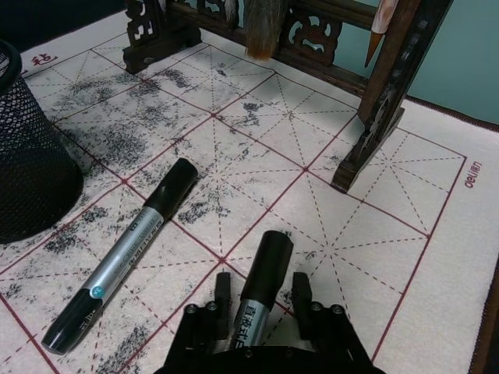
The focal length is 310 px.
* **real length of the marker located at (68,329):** 0.135 metres
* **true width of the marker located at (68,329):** 0.016 metres
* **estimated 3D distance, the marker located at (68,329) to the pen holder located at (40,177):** 0.092 metres
